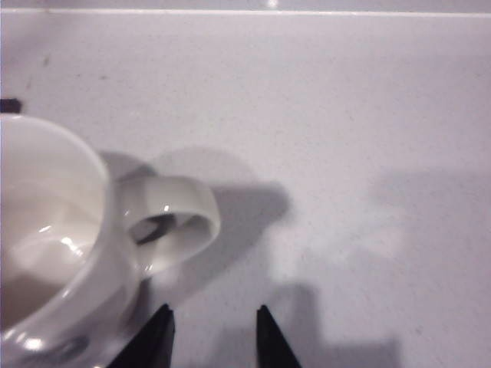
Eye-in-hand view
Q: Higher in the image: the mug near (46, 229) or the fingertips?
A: the mug near (46, 229)
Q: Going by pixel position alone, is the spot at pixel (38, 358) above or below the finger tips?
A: below
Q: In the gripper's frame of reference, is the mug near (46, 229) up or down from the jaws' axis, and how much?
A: 4.0 centimetres down
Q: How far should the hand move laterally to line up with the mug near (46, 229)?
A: 10.4 centimetres left
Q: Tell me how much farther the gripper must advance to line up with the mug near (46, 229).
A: 8.6 centimetres
